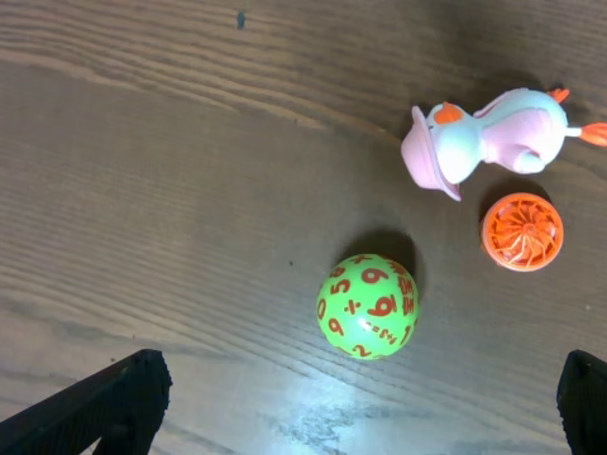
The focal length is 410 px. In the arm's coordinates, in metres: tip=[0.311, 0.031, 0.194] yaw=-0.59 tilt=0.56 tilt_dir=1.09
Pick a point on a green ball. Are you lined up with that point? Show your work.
Green ball: pixel (368, 302)
Spot straight below the gripper: (369, 310)
Gap right in the image ≈ -0.001 m
Gap up in the image ≈ 0.004 m
Image right, in the arm's axes = (cos(yaw), sin(yaw)) = (cos(-0.59), sin(-0.59)) = (0.831, -0.556)
Image up, in the arm's axes = (-sin(yaw), cos(yaw)) = (0.556, 0.831)
Move = gap right × image right + gap up × image up = -0.001 × (0.831, -0.556) + 0.004 × (0.556, 0.831) = (0.001, 0.004) m
Target = tip + move = (0.311, 0.031) + (0.001, 0.004) = (0.312, 0.035) m
Distance to move = √(0.001² + 0.004²) = 0.004 m
Lined up (within 0.02 m)? 0.004 < 0.02, so yes
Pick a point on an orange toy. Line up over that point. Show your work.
Orange toy: pixel (522, 225)
Spot straight below the gripper: (369, 310)
Gap right in the image ≈ 0.099 m
Gap up in the image ≈ 0.053 m
Image right, in the arm's axes = (cos(yaw), sin(yaw)) = (cos(-0.59), sin(-0.59)) = (0.831, -0.556)
Image up, in the arm's axes = (-sin(yaw), cos(yaw)) = (0.556, 0.831)
Move = gap right × image right + gap up × image up = 0.099 × (0.831, -0.556) + 0.053 × (0.556, 0.831) = (0.112, -0.011) m
Target = tip + move = (0.311, 0.031) + (0.112, -0.011) = (0.423, 0.020) m
Distance to move = √(0.112² + (-0.011)²) = 0.113 m
Lined up before moving (within 0.02 m)? 0.113 ≥ 0.02, so no
